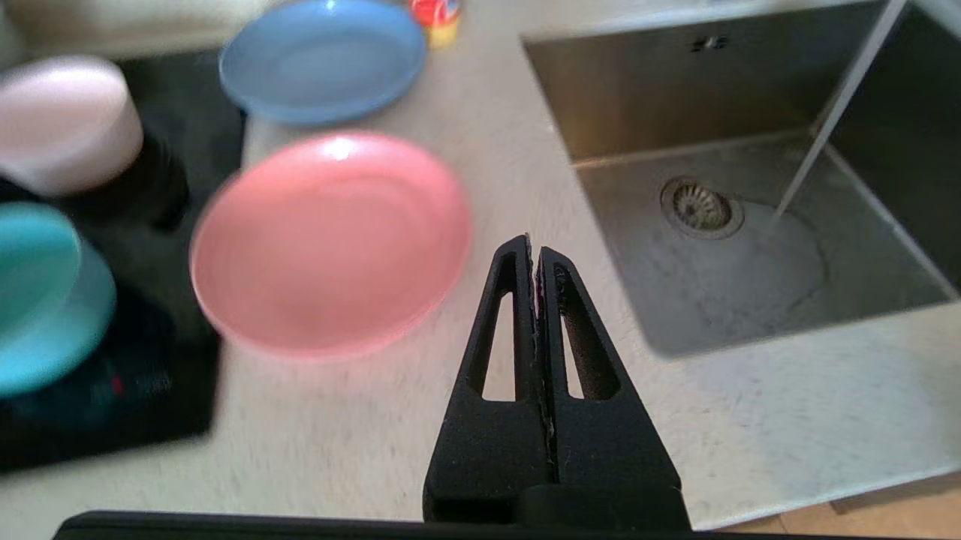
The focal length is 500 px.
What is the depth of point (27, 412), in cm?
32.4
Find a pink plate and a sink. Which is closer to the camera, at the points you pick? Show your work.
Pink plate: pixel (330, 240), depth ≈ 38.7 cm
Sink: pixel (759, 292), depth ≈ 61.8 cm
Comparison: 38.7 < 61.8
Closer to the camera: pink plate
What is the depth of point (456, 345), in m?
0.348
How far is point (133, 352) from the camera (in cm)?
34.4
